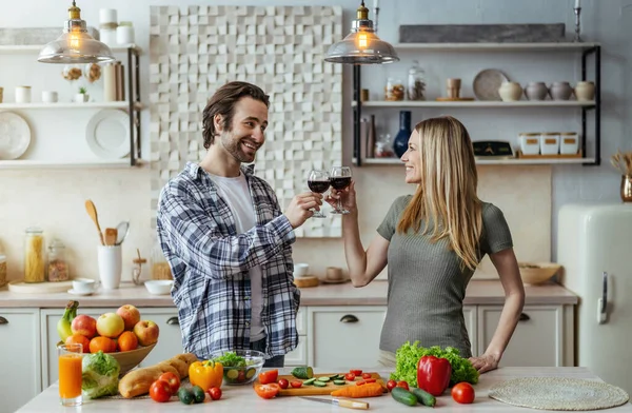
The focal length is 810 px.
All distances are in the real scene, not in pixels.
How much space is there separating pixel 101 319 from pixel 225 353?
0.37 m

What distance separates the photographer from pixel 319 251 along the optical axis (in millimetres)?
4684

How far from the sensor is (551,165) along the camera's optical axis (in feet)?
15.2

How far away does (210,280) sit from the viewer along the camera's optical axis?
263cm

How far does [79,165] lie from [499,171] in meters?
2.37

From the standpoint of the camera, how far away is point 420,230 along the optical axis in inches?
107

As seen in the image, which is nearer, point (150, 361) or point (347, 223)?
point (347, 223)

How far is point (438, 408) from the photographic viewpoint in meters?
2.13

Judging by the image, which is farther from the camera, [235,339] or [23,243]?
[23,243]

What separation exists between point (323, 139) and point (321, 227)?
50cm

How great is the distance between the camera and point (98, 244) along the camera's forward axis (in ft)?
15.2

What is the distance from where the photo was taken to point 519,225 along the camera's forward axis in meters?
4.64

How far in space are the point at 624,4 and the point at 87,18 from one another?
3.06 meters

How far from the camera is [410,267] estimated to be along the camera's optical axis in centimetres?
269

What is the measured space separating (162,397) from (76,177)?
9.02 feet

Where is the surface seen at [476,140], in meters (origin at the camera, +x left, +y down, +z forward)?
(-0.92, -0.38, 4.60)

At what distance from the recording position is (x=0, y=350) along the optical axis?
407cm

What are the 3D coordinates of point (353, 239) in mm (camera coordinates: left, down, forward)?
(-133, 118, 2857)

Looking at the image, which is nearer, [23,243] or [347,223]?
[347,223]

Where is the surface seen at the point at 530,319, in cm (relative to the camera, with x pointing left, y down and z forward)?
(-109, 58, 410)

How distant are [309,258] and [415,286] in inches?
80.5
